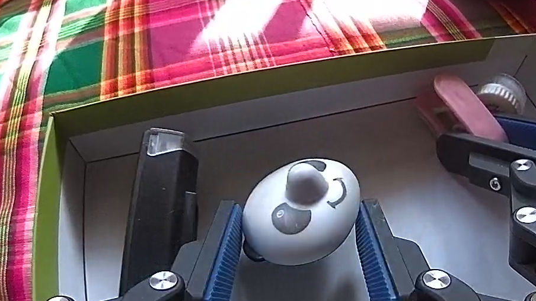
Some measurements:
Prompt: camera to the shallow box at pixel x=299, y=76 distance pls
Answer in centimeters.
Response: About 14.2cm from the camera.

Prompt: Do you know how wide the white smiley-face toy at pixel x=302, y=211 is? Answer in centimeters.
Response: Around 3.6cm across.

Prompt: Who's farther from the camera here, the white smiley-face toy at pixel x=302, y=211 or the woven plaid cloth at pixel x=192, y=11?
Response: It would be the woven plaid cloth.

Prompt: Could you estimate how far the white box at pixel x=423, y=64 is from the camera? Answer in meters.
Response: Close to 0.158m.

